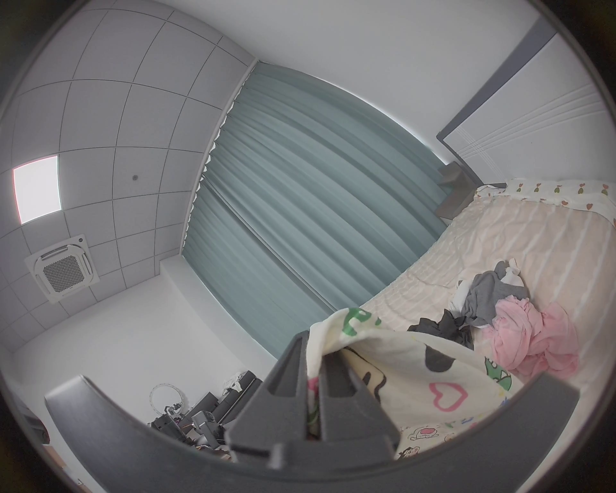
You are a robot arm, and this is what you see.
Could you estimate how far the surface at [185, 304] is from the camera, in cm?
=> 233.2 centimetres
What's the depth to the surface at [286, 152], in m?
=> 1.477 metres
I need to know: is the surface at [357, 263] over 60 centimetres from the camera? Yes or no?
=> yes
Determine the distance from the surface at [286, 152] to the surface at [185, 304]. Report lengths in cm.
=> 280.6 centimetres
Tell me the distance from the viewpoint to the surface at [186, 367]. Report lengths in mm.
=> 1778 millimetres
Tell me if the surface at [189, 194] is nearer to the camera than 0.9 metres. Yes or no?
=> no
